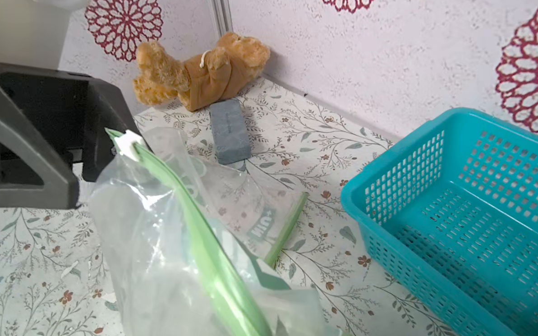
220 mm — is the spot at <104, 308> closer than that to the camera? Format: JSON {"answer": false}
how far away is the spot at <403, 221> from the spot at <15, 221>
Answer in mm. Format: JSON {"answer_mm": 669}
which one closer to camera, the spot at <15, 221> or the spot at <403, 221>? Format: JSON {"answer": "spot at <403, 221>"}
Roughly how far is the spot at <104, 308> from the spot at <491, 238> in the actual scene? Answer in mm. Format: JSON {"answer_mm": 547}
Who's farther from the camera here, the spot at <427, 311> or the spot at <209, 126>? Format: JSON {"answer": "spot at <209, 126>"}
I want to know how far the spot at <410, 259> is from the camera. Answer in mm. Format: JSON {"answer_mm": 296}
how far away is the spot at <491, 238> from the camera in this shot
Answer in mm. Format: JSON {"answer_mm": 412}
Let me check the distance from the spot at <410, 259> to the spot at <209, 126>. Answer in mm. Format: JSON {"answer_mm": 505}
